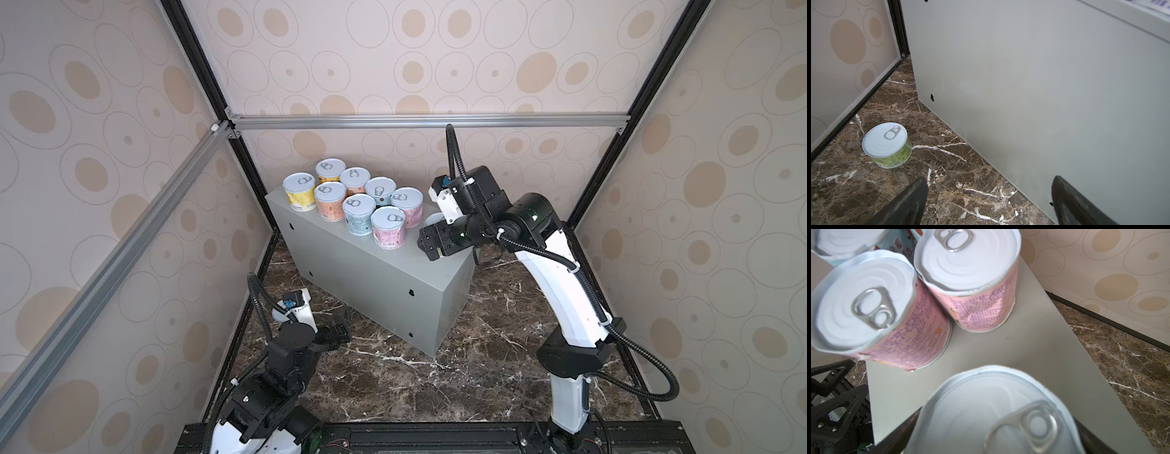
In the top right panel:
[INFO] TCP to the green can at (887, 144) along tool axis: 145 mm
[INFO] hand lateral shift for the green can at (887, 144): 207 mm left
